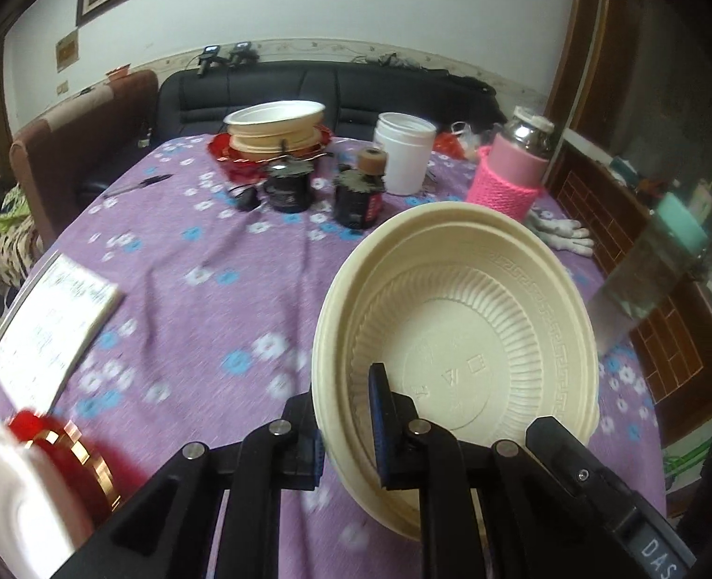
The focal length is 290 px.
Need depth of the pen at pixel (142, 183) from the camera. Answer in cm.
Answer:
36.9 cm
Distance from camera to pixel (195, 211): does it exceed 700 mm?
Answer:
No
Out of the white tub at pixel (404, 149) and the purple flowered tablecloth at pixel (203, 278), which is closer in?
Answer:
The purple flowered tablecloth
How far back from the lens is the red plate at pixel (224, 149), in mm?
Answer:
386 mm
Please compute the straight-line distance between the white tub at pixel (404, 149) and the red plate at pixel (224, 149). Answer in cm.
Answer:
27.7 cm
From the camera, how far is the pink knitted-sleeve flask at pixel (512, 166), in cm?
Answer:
25.4 cm
